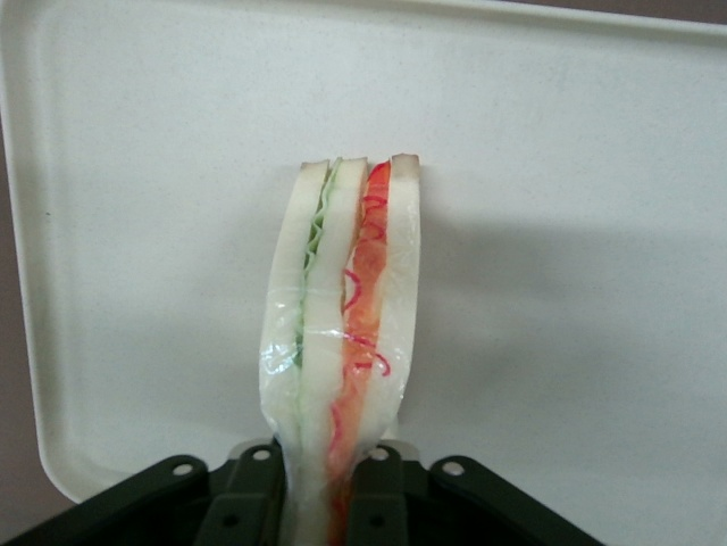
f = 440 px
what's the real distance the sandwich at 340,341 to the point at 228,179 about 11.3 centimeters
what's the real distance the point at 158,331 to the point at 583,204 about 20.9 centimeters
what's the real distance the point at 192,412 to the point at 493,208 about 18.3 centimeters
what's the real distance the point at 656,397 to the point at 47,402 about 31.3 centimeters
depth from camera for the point at 47,402 about 23.8 centimeters
How far off is the point at 158,331 from whoever took this picture? about 22.1 centimeters
